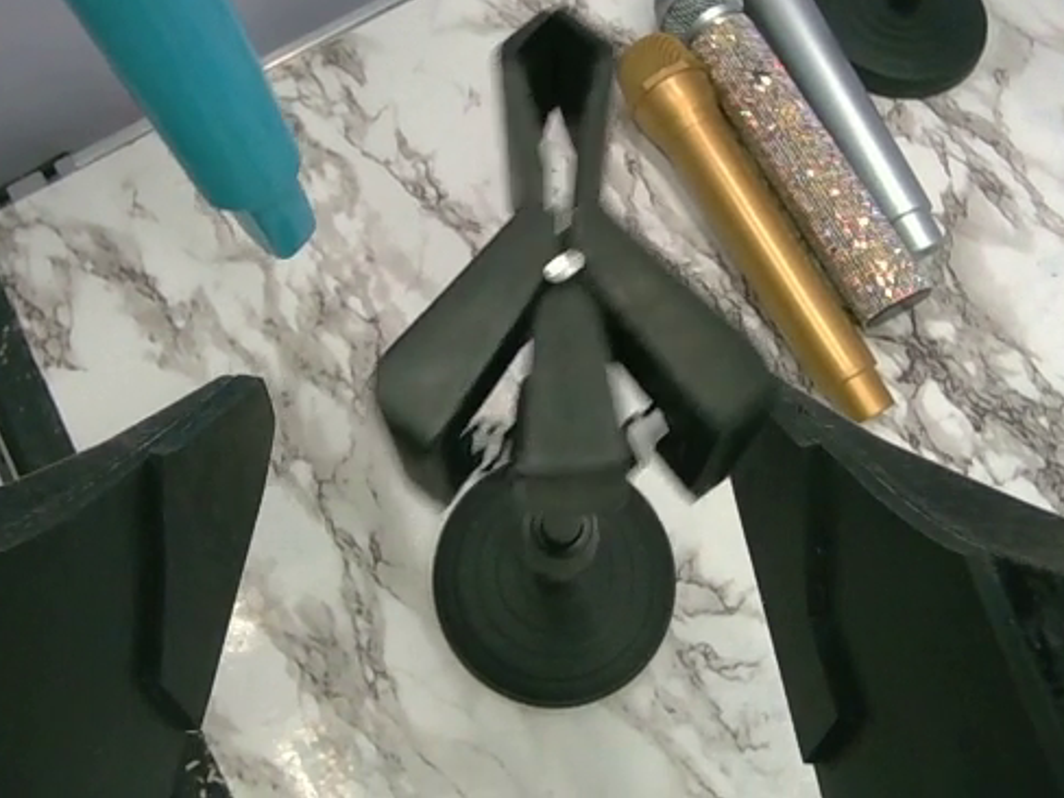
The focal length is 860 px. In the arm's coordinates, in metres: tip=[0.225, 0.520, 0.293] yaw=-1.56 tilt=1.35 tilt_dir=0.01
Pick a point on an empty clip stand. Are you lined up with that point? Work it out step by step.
Empty clip stand: pixel (552, 594)
Going straight down, the gripper lands at: (496, 394)
Gap right in the picture ≈ 0.013 m
Gap up in the picture ≈ 0.000 m
Picture right, in the arm's axes = (cos(yaw), sin(yaw)) = (cos(-1.56), sin(-1.56)) = (0.011, -1.000)
Picture up, in the arm's axes = (-sin(yaw), cos(yaw)) = (1.000, 0.011)
Move = gap right · picture right + gap up · picture up = 0.013 · (0.011, -1.000) + 0.000 · (1.000, 0.011) = (0.000, -0.013) m
Target = tip + move = (0.225, 0.520) + (0.000, -0.013) = (0.225, 0.507) m
Distance to move = √(0.000² + (-0.013)²) = 0.013 m
Lined up (within 0.02 m)? 0.013 < 0.02, so yes
